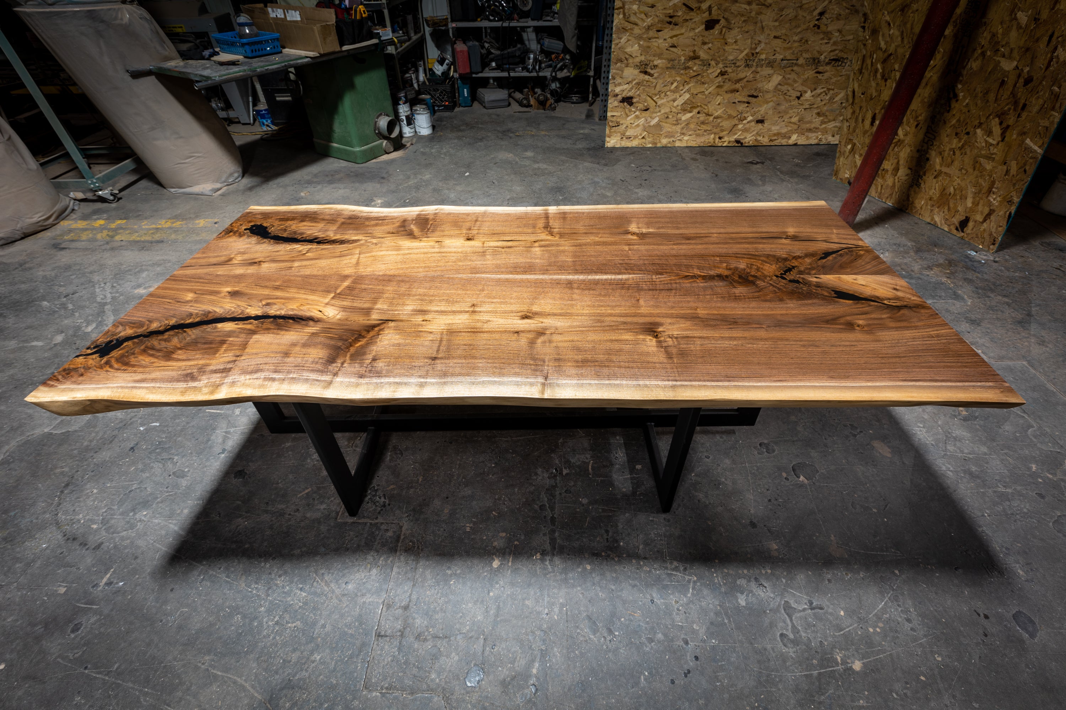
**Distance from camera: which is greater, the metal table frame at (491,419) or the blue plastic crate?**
The blue plastic crate is further.

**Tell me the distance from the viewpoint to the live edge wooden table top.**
Roughly 1.30 meters from the viewpoint.

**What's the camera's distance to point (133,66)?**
It's about 2.97 meters away.

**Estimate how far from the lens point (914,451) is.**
1.80 meters from the camera.

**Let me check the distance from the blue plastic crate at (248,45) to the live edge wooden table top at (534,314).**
Roughly 2.84 meters in a straight line.

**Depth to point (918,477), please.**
It's about 1.72 meters away.

